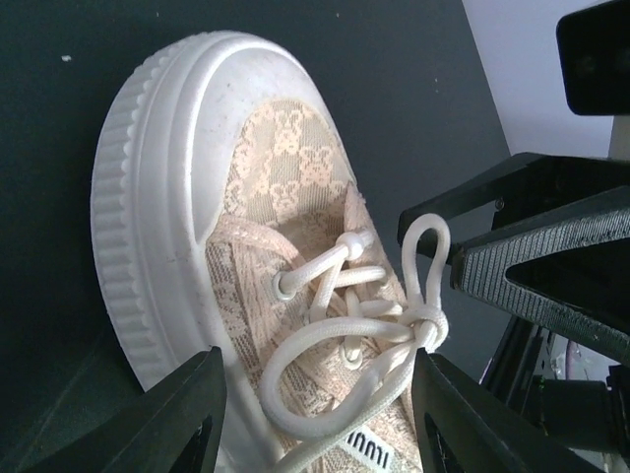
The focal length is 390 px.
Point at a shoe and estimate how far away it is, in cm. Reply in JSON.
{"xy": [237, 243], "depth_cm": 10.5}
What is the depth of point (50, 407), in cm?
10.5
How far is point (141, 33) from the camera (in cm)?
15.0
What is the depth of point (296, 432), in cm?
9.6
